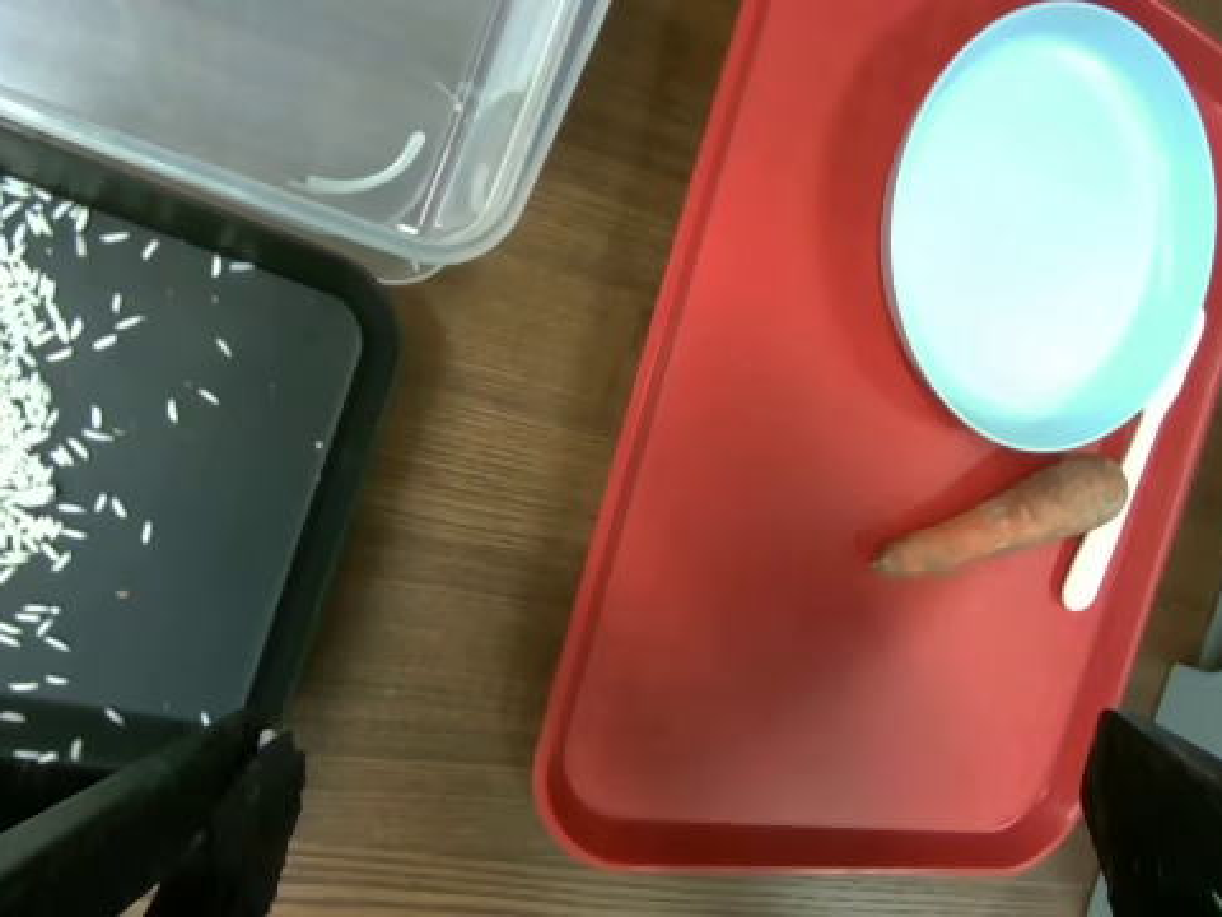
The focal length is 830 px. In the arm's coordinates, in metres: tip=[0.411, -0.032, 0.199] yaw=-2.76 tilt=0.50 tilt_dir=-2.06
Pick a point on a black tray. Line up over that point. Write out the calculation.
Black tray: at (189, 610)
Going straight down, the gripper lands at: (456, 476)
Offset right in the picture ~ -0.083 m
Offset up in the picture ~ -0.037 m
Picture right, in the arm's axes = (cos(yaw), sin(yaw)) = (cos(-2.76), sin(-2.76)) = (-0.928, -0.372)
Picture up, in the arm's axes = (-sin(yaw), cos(yaw)) = (0.372, -0.928)
Move = offset right * picture right + offset up * picture up = -0.083 * (-0.928, -0.372) + (-0.037) * (0.372, -0.928) = (0.063, 0.065) m
New position = tip + move = (0.411, -0.032) + (0.063, 0.065) = (0.474, 0.033) m
Length of the move = sqrt(0.063**2 + 0.065**2) = 0.091 m
Already lined up (within 0.02 m)? 0.091 >= 0.02, so no
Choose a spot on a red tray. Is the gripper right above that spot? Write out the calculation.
Red tray: at (823, 717)
Going straight down, the gripper lands at: (456, 476)
Offset right in the picture ~ 0.153 m
Offset up in the picture ~ -0.115 m
Picture right, in the arm's axes = (cos(yaw), sin(yaw)) = (cos(-2.76), sin(-2.76)) = (-0.928, -0.372)
Picture up, in the arm's axes = (-sin(yaw), cos(yaw)) = (0.372, -0.928)
Move = offset right * picture right + offset up * picture up = 0.153 * (-0.928, -0.372) + (-0.115) * (0.372, -0.928) = (-0.185, 0.050) m
New position = tip + move = (0.411, -0.032) + (-0.185, 0.050) = (0.226, 0.018) m
Length of the move = sqrt((-0.185)**2 + 0.050**2) = 0.192 m
Lined up (within 0.02 m)? 0.192 >= 0.02, so no
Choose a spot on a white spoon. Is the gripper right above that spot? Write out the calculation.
White spoon: at (1088, 569)
Going straight down, the gripper lands at: (456, 476)
Offset right in the picture ~ 0.297 m
Offset up in the picture ~ -0.061 m
Picture right, in the arm's axes = (cos(yaw), sin(yaw)) = (cos(-2.76), sin(-2.76)) = (-0.928, -0.372)
Picture up, in the arm's axes = (-sin(yaw), cos(yaw)) = (0.372, -0.928)
Move = offset right * picture right + offset up * picture up = 0.297 * (-0.928, -0.372) + (-0.061) * (0.372, -0.928) = (-0.298, -0.054) m
New position = tip + move = (0.411, -0.032) + (-0.298, -0.054) = (0.113, -0.086) m
Length of the move = sqrt((-0.298)**2 + (-0.054)**2) = 0.303 m
Lined up (within 0.02 m)? 0.303 >= 0.02, so no
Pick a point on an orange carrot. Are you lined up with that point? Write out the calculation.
Orange carrot: at (1065, 497)
Going straight down, the gripper lands at: (456, 476)
Offset right in the picture ~ 0.251 m
Offset up in the picture ~ -0.018 m
Picture right, in the arm's axes = (cos(yaw), sin(yaw)) = (cos(-2.76), sin(-2.76)) = (-0.928, -0.372)
Picture up, in the arm's axes = (-sin(yaw), cos(yaw)) = (0.372, -0.928)
Move = offset right * picture right + offset up * picture up = 0.251 * (-0.928, -0.372) + (-0.018) * (0.372, -0.928) = (-0.240, -0.077) m
New position = tip + move = (0.411, -0.032) + (-0.240, -0.077) = (0.171, -0.109) m
Length of the move = sqrt((-0.240)**2 + (-0.077)**2) = 0.252 m
Lined up (within 0.02 m)? 0.252 >= 0.02, so no
